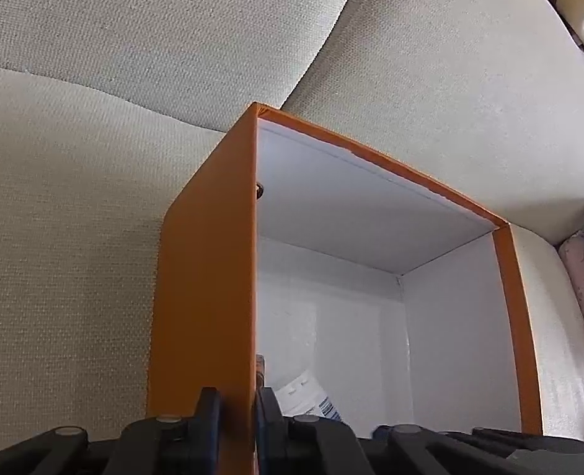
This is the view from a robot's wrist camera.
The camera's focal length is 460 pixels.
Which is further into the scene, the orange box at <203, 309> or the spot at <126, 350>? Answer in a sentence. That would be the spot at <126, 350>.
Can you estimate how far the spot at <80, 307> is from the orange box at <203, 309>? Round it. Tell me briefly. Around 9 centimetres, point to point.
I'd like the distance from the camera to the spot at <4, 71>. Round it. Tell me briefly. 28 centimetres.
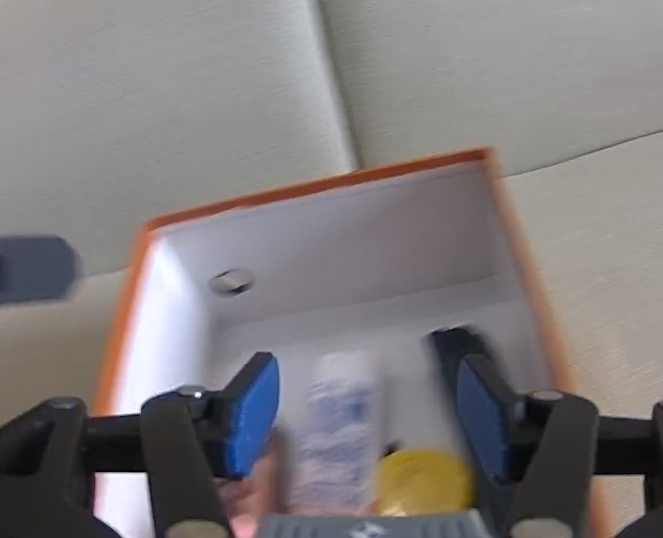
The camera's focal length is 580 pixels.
Which is further into the scene, the spot at <254, 267> or the spot at <100, 227>? Answer in a sentence. That would be the spot at <100, 227>.
Can you estimate how far the spot at <63, 12> is from the spot at <110, 59>? Round it. Tell me briefly. Around 7 centimetres, point to point.
I'd like the distance from the camera to the spot at <588, 84>. Round it. Tell me briefly. 47 centimetres.
